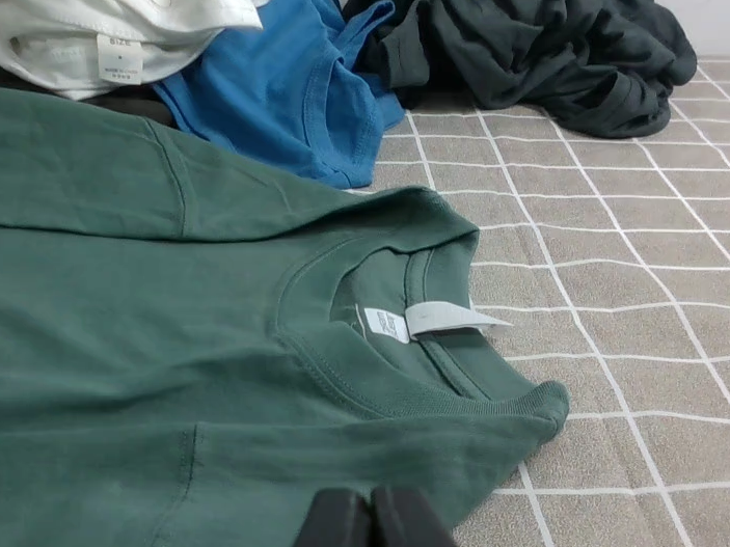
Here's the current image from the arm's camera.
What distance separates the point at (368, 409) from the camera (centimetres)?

36.4 cm

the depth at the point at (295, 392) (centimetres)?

36.9 cm

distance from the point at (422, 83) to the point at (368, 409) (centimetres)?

30.5 cm

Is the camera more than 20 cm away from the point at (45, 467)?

yes

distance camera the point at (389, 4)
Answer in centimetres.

61.5 cm

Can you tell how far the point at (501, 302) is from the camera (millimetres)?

439 mm

